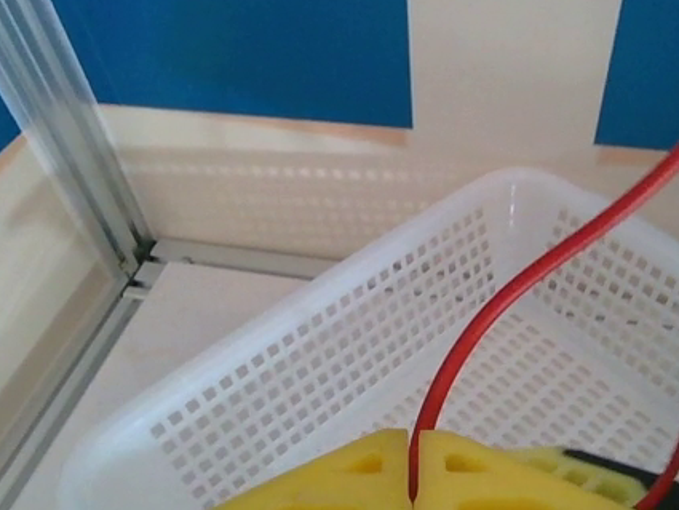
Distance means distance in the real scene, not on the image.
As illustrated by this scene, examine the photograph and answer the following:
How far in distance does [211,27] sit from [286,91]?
6.4 centimetres

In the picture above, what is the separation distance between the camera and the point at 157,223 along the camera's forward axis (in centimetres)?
59.4

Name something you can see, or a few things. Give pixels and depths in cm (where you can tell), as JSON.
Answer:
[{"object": "red cable", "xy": [529, 274]}, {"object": "post", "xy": [21, 88], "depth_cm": 46.5}]

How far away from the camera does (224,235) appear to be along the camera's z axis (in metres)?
0.580

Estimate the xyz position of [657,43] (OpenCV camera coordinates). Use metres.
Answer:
(0.184, -0.122, 0.341)

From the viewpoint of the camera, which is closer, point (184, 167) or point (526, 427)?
point (526, 427)

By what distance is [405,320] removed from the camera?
42.5 centimetres

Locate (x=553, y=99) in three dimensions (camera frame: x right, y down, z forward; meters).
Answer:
(0.137, -0.099, 0.387)

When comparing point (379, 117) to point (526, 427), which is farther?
point (379, 117)

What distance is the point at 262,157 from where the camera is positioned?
1.631 feet

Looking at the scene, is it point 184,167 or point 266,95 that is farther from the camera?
point 184,167

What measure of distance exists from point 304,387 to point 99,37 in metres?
0.284

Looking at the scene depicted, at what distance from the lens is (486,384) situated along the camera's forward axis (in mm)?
426

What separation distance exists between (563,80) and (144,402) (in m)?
0.304

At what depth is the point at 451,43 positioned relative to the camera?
380 millimetres

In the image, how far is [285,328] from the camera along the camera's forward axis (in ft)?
1.207

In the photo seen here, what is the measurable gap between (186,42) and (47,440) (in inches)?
11.47

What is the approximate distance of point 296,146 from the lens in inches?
18.85
